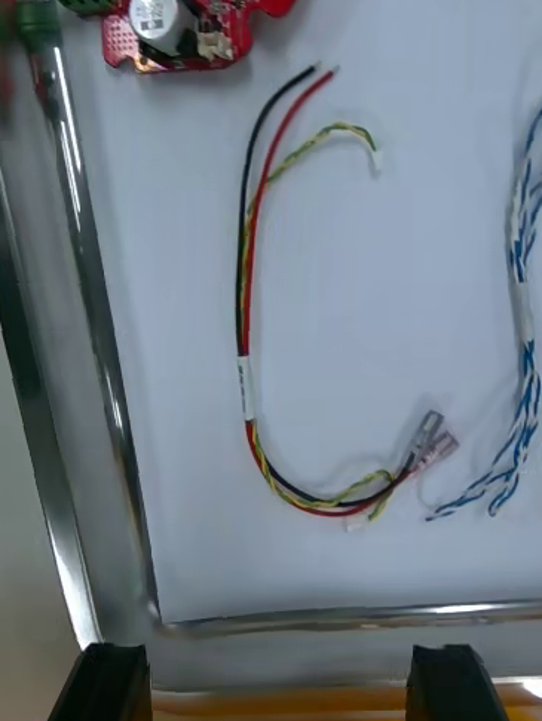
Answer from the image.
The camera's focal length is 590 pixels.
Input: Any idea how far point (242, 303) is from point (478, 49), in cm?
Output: approx 10.9 cm
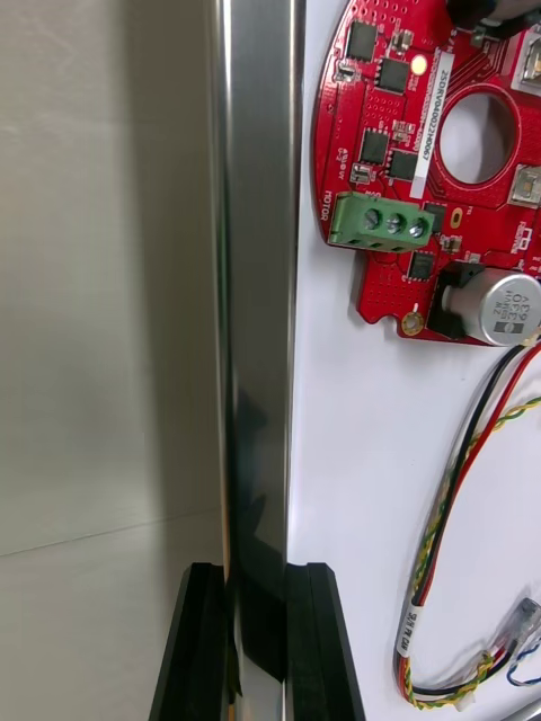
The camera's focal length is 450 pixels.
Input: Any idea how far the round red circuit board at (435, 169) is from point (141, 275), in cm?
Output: approx 8.3 cm
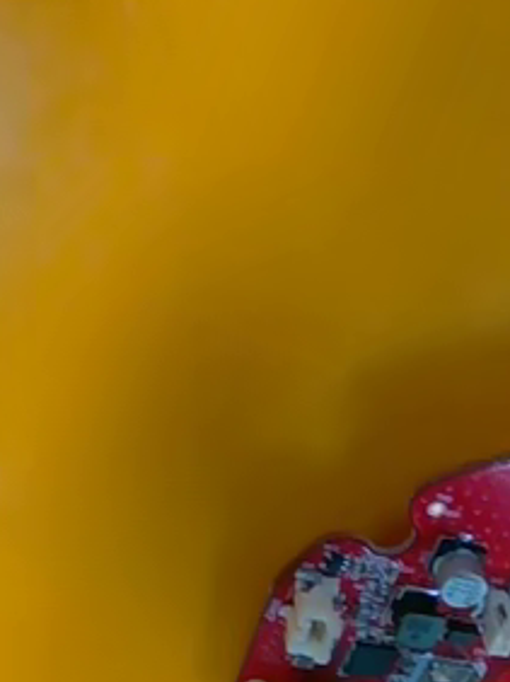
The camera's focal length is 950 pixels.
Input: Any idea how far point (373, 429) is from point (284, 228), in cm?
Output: approx 3.1 cm
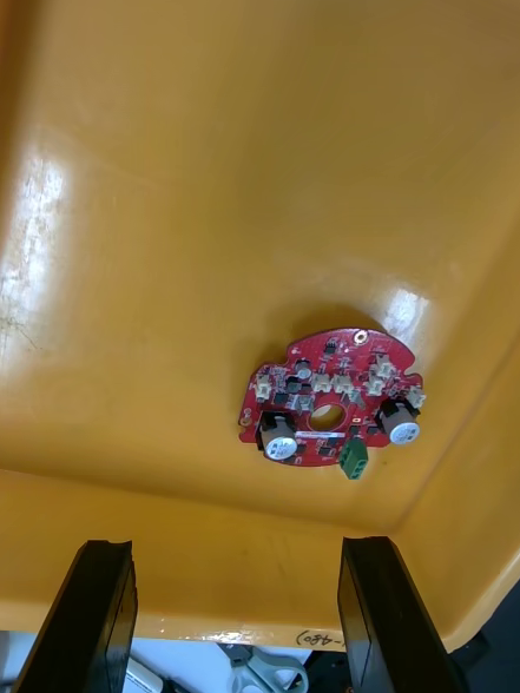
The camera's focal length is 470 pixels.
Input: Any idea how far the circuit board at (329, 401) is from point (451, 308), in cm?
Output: approx 7.7 cm
